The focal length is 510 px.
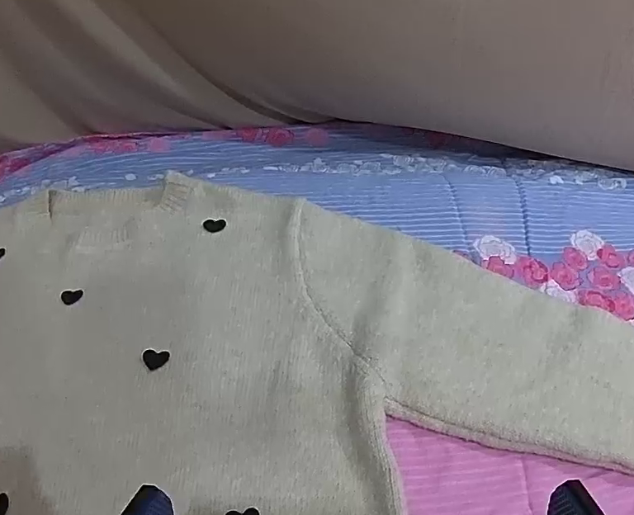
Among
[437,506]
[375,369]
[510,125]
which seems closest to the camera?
[437,506]

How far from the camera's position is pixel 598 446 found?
25.7cm

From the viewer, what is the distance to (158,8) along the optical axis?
1.471 feet

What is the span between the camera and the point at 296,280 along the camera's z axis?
1.097ft

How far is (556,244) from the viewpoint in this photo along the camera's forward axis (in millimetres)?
405

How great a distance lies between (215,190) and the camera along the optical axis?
40.3 cm

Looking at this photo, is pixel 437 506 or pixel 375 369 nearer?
pixel 437 506

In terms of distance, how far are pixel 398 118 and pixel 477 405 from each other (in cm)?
32.6

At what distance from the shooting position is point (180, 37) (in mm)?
476

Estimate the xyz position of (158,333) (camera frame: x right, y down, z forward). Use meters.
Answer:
(-0.095, 0.043, 0.297)

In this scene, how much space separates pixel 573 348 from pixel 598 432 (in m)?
0.068

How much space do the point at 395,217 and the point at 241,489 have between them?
259 mm

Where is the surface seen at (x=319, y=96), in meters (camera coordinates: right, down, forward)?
(0.000, -0.165, 0.509)

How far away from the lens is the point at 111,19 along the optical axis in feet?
1.500

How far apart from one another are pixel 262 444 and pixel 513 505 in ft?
0.449

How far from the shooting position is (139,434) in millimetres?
243

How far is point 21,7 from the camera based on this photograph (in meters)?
0.428

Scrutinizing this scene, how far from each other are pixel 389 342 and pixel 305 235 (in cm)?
10.8

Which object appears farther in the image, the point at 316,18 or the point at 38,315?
the point at 316,18

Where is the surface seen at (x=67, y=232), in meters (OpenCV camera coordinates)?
(-0.198, -0.026, 0.377)

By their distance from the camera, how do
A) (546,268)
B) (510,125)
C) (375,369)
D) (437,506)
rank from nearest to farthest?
(437,506)
(375,369)
(546,268)
(510,125)

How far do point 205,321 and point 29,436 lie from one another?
12.5cm

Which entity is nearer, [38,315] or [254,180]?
[38,315]
